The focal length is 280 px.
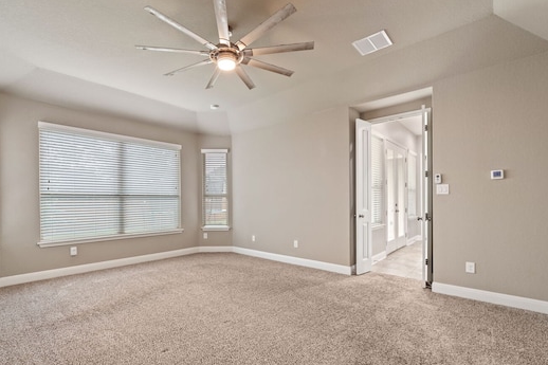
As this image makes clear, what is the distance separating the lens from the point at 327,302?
3.22 metres

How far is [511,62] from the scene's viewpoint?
325 centimetres

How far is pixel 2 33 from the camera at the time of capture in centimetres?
269

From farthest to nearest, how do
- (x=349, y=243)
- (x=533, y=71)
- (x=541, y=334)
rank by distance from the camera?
(x=349, y=243), (x=533, y=71), (x=541, y=334)

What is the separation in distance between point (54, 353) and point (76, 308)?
1038 millimetres

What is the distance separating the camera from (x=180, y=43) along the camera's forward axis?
3.05 metres

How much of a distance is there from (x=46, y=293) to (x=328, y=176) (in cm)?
436

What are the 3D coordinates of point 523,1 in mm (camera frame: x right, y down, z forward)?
(2003, -1454, 2531)

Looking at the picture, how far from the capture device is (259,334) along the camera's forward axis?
2.37 m

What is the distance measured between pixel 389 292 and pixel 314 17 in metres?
3.25

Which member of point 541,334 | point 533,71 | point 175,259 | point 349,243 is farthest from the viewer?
point 175,259

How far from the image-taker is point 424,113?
3.95 meters

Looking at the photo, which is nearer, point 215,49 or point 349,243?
point 215,49

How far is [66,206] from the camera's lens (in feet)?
14.0

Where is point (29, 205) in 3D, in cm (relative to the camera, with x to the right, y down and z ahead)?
(-362, 35, 384)

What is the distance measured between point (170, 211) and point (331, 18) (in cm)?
463

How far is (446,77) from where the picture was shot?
12.0 feet

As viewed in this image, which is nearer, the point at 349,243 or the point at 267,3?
the point at 267,3

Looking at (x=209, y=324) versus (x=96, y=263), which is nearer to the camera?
(x=209, y=324)

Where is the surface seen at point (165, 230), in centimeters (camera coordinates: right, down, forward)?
(-228, 100, 563)

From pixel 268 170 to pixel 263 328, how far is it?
137 inches

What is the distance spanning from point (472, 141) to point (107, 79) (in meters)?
4.79

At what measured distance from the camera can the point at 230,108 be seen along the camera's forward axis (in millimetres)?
5491
